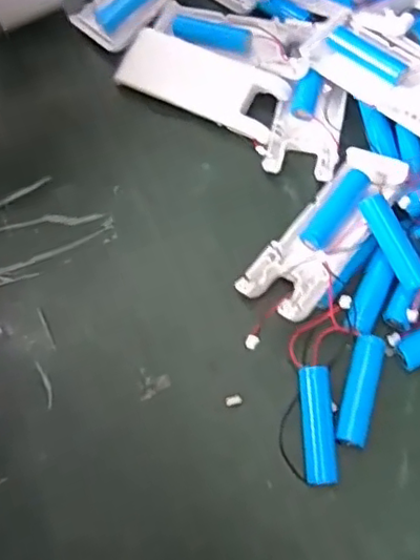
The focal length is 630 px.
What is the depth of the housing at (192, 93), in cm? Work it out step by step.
Opposite edges: (117, 67), (271, 134)
Physical size ≈ 10.0 cm
Size in the image = sqrt((271 - 117)^2 + (134 - 67)^2) = 168 px
Depth = focal length * physical size / size in the image = 630 * 10.0 / 168 = 37.5 cm
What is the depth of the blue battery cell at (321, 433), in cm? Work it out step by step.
Opposite edges: (312, 366), (322, 486)
Physical size ≈ 5.6 cm
Size in the image = sqrt((322 - 312)^2 + (486 - 366)^2) = 120 px
Depth = focal length * physical size / size in the image = 630 * 5.6 / 120 = 29.4 cm
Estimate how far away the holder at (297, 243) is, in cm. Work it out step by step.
Opposite edges: (403, 162), (276, 311)
Physical size ≈ 10.2 cm
Size in the image = sqrt((403 - 276)^2 + (311 - 162)^2) = 196 px
Depth = focal length * physical size / size in the image = 630 * 10.2 / 196 = 32.8 cm
